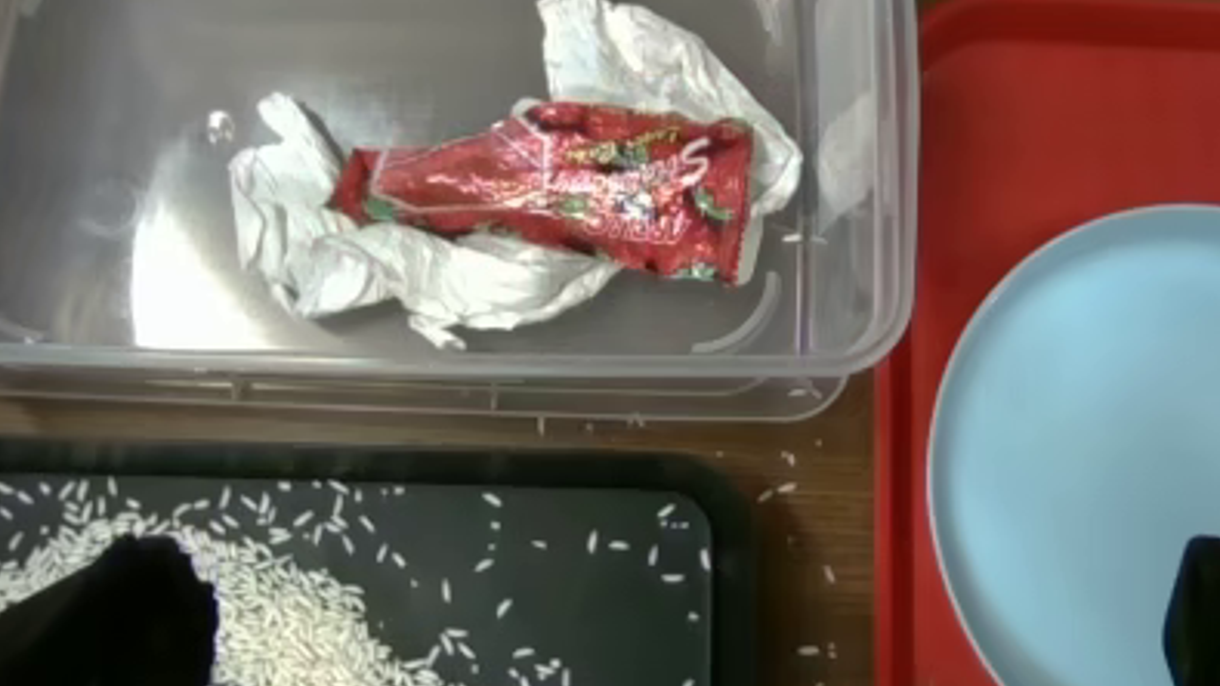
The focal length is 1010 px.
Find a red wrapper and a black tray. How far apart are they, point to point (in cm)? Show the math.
Red wrapper: pixel (616, 183), depth ~ 32.0 cm
Black tray: pixel (597, 613), depth ~ 31.5 cm
Difference in the image plane ~ 13.5 cm
Depth difference = 32.0 - 31.5 = 0.5 cm
Distance = sqrt(difference in the image plane**2 + depth difference**2) = sqrt(13.5**2 + 0.5**2) = 13.5 cm
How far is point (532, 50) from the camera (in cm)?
36.7
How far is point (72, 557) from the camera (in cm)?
31.7
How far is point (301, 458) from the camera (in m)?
0.323
